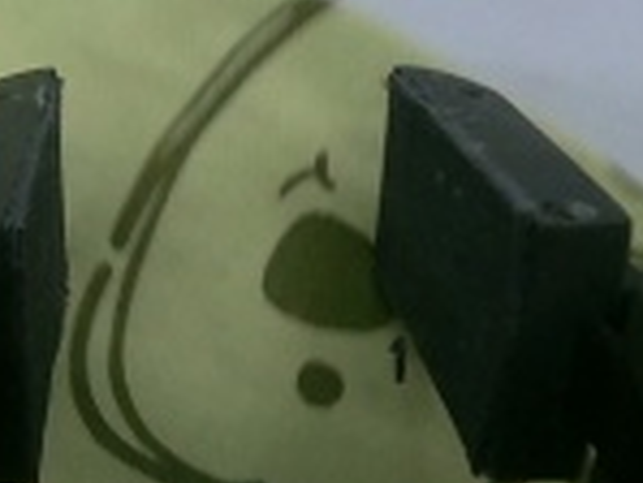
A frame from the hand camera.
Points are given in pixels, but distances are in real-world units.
How far is point (627, 40) away from point (97, 166)? Round it. Say it as you would aloud.
Seven centimetres
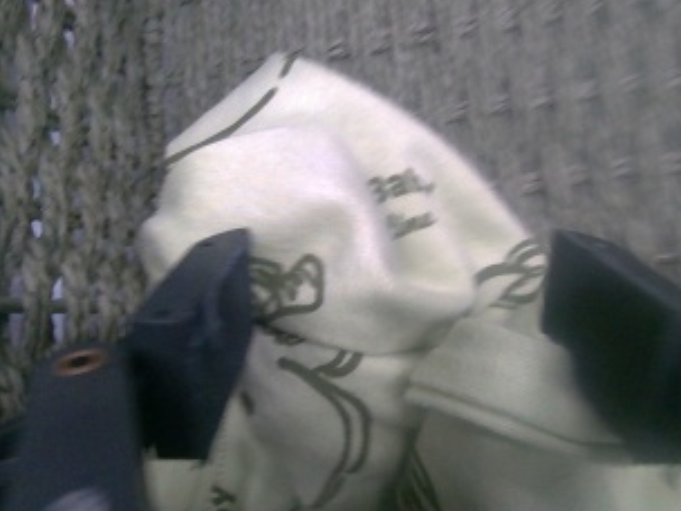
How far is point (453, 314) away from point (617, 133)? Round it. Say it as you would aloud.
Eight centimetres
